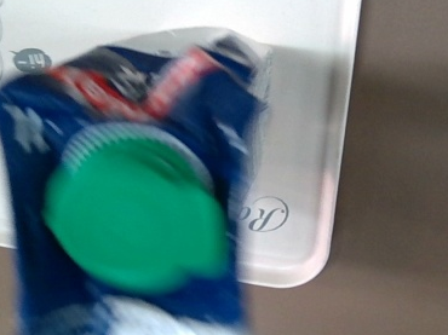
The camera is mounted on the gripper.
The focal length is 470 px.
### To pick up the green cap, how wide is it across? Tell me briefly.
Close to 1.6 inches.

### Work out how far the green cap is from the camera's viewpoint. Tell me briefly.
The depth is 4.5 inches.

